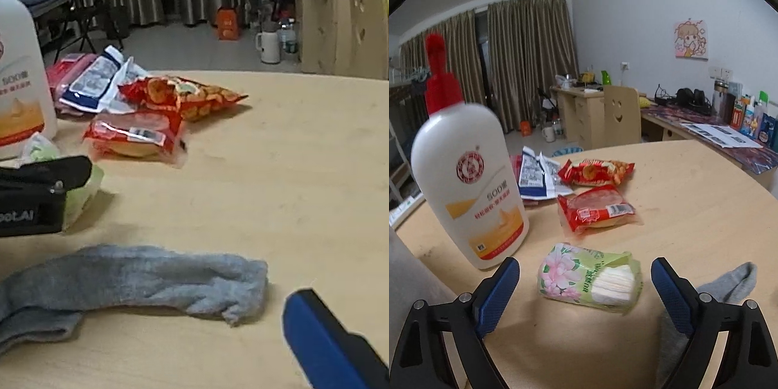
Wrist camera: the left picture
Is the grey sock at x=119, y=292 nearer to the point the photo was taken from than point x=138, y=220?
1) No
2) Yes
2
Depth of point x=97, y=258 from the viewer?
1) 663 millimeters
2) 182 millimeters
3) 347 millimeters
2
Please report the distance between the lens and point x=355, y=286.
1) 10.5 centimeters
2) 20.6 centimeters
2
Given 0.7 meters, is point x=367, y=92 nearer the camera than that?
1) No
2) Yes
2
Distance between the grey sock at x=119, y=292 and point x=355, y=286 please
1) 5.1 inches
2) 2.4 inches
1
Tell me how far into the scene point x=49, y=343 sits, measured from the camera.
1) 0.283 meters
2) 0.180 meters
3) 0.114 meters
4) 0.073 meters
2
